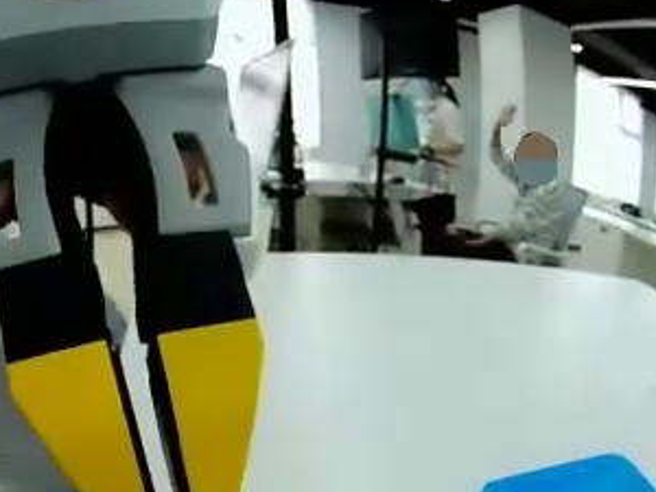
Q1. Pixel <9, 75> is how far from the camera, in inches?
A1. 3.8

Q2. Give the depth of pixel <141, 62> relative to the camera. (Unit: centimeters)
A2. 11.5

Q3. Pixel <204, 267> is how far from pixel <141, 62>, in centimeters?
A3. 6.6

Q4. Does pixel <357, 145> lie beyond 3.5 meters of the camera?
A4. Yes.

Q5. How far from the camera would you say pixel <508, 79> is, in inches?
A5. 143.7

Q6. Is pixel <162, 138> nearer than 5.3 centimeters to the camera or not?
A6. No.

